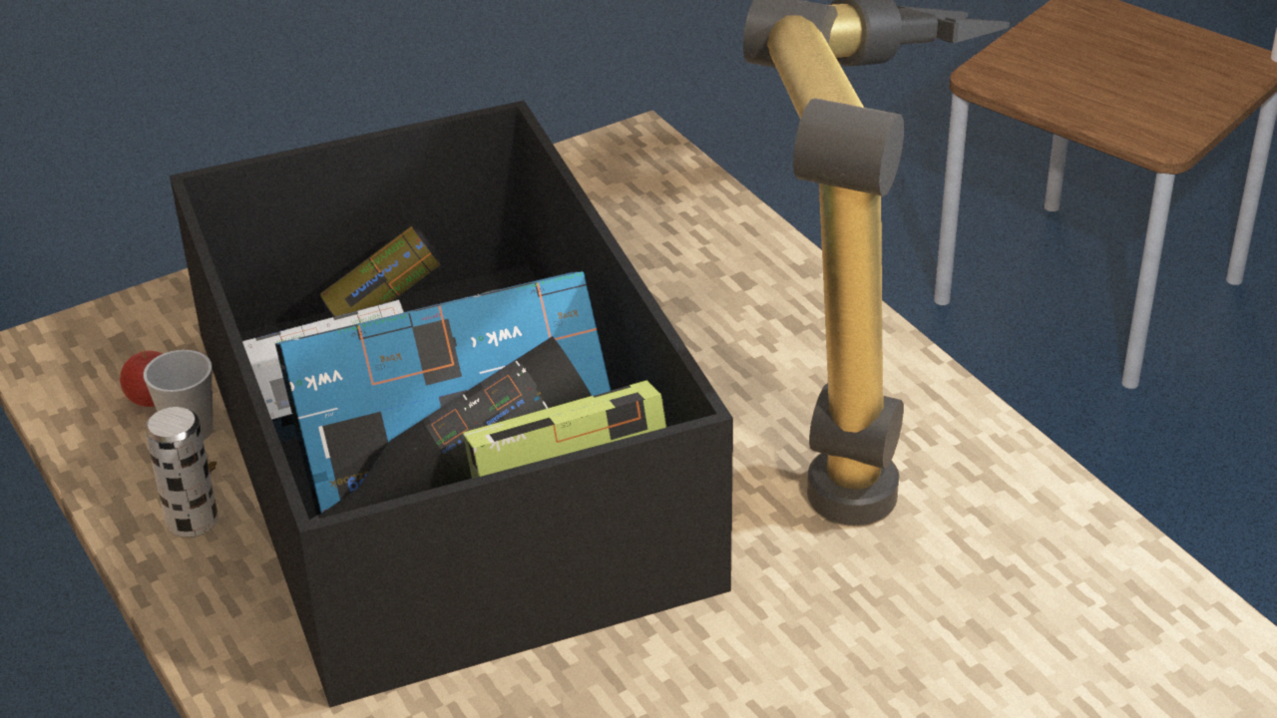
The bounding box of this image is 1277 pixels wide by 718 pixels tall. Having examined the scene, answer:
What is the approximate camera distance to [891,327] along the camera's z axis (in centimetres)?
227.7

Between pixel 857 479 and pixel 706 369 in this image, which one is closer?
pixel 857 479

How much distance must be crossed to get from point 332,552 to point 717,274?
2.526 ft

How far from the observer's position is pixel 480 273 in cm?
236.3

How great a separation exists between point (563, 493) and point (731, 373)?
0.468 m

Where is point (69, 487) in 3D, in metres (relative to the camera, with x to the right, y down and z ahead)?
(-0.592, 0.133, 2.091)

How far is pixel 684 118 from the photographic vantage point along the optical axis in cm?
412.4

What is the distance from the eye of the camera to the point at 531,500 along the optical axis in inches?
70.24

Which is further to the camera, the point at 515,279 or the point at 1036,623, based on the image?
the point at 515,279

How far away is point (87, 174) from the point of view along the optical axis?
4003 mm

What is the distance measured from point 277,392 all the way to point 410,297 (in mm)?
286

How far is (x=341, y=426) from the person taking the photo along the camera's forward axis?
1.970 m

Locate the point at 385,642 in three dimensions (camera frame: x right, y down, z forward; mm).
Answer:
(-229, 257, 1822)

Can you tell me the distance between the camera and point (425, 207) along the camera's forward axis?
2.281 metres

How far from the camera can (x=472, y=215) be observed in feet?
7.582

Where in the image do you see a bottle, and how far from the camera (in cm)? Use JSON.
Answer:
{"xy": [443, 429], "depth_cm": 191.8}

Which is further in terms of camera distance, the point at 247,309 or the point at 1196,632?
the point at 247,309

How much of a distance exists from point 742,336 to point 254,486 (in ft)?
1.883
